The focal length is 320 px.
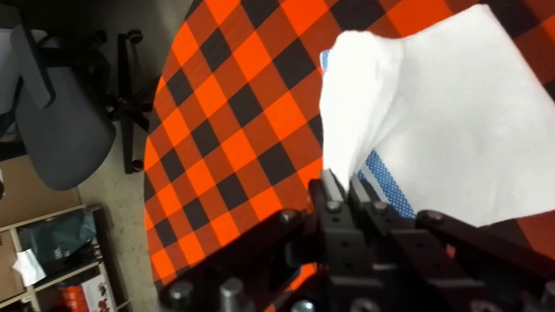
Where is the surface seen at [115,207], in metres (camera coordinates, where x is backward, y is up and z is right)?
(-1.822, -0.298, -0.924)

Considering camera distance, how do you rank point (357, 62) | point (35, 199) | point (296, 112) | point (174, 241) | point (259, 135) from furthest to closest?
point (35, 199) → point (174, 241) → point (259, 135) → point (296, 112) → point (357, 62)

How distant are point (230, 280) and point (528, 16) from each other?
285mm

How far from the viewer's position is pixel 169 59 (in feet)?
1.46

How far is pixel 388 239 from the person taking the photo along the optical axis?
10.4 cm

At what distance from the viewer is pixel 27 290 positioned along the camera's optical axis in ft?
4.86

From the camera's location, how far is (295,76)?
1.137ft

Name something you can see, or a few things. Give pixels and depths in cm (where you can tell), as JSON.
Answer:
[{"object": "white towel", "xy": [460, 112]}, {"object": "office chair", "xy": [65, 125], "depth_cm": 107.3}]

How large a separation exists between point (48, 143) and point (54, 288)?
929mm

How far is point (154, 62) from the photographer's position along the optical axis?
147.6 cm

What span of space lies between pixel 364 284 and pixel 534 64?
0.25 metres

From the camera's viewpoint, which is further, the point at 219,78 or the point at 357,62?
the point at 219,78

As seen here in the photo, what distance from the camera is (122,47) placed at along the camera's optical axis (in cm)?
142.2

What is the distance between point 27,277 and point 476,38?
1908mm

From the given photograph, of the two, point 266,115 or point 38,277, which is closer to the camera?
point 266,115

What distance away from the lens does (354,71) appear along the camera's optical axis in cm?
16.3

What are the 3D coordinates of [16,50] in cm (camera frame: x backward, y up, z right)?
(-88.7, 29.4, -72.7)

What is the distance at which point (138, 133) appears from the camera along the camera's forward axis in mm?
1615
